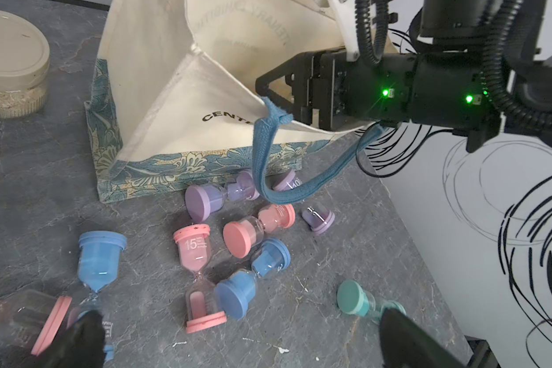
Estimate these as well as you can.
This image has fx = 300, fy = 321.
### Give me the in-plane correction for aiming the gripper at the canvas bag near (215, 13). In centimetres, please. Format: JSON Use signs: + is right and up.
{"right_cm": -2.8, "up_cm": 6.7}

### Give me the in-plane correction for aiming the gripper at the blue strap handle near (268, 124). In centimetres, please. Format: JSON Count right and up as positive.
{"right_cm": 2.1, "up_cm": 0.3}

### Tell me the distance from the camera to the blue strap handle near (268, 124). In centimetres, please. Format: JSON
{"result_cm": 22.4}

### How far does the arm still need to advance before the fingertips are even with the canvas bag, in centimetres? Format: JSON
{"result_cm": 30.1}

